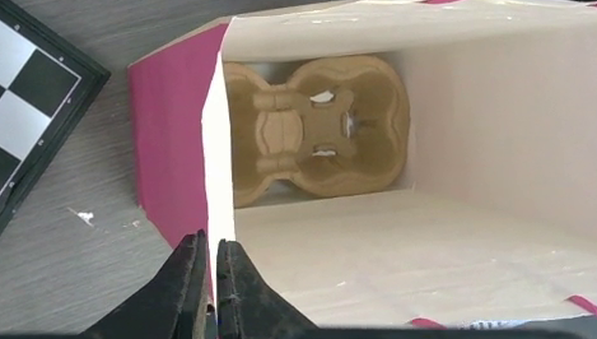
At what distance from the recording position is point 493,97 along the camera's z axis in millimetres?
362

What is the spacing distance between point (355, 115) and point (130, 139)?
17.9cm

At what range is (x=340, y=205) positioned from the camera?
420 millimetres

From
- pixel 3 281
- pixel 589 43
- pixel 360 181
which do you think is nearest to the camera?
pixel 589 43

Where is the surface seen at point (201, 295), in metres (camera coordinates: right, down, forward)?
(-0.021, 0.027, 0.116)

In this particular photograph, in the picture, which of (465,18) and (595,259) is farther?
(595,259)

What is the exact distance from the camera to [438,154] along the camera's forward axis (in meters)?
0.42

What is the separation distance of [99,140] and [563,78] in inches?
11.90

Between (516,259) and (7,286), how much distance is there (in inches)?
13.30

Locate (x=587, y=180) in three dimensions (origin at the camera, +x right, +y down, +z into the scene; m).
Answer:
(0.146, 0.006, 0.304)

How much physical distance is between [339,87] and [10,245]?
0.28 metres

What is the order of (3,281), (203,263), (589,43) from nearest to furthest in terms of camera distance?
(203,263) < (589,43) < (3,281)

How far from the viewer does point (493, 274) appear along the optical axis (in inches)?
10.44

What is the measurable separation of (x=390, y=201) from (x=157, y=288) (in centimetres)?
33.8

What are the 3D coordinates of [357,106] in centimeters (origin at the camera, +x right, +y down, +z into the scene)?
(4.5, -5.0, 44.8)

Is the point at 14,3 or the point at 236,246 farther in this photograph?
the point at 14,3

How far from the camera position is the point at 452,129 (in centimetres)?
40.4

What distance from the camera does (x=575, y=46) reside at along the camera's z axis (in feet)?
0.99

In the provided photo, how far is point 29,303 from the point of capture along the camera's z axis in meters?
0.39

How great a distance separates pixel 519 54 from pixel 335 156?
0.16 metres

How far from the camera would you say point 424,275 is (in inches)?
10.52

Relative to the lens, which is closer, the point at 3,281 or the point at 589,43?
the point at 589,43

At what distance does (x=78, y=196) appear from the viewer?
0.40 m
